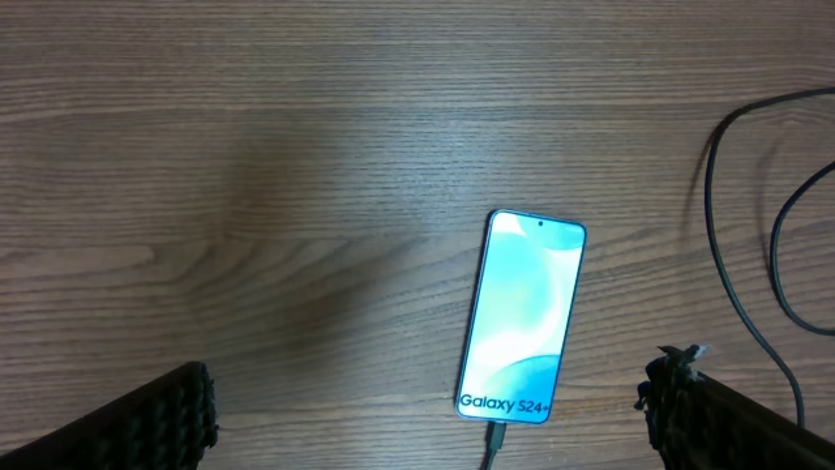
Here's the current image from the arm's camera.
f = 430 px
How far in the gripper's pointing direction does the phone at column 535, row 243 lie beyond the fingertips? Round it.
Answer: 0.21 m.
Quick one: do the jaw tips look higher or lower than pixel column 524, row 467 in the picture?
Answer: Higher.
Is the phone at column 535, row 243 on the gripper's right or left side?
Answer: Right.
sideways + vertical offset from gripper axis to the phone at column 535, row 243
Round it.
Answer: Right 0.09 m / down 0.07 m.
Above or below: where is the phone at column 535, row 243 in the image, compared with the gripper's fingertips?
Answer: Above.
